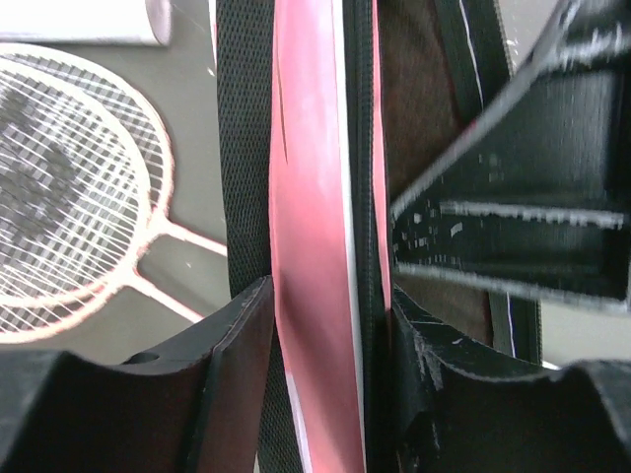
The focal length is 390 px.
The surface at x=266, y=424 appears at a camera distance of 15cm.
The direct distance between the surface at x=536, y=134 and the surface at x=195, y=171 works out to 27cm.
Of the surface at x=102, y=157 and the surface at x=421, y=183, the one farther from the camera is the surface at x=102, y=157.
